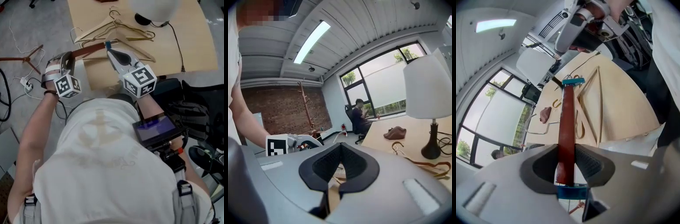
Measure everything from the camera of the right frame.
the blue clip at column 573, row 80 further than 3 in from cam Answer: yes
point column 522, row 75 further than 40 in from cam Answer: yes
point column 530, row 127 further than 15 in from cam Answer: yes
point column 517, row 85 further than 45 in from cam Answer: yes
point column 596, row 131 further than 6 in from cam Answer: yes
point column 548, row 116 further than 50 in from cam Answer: no
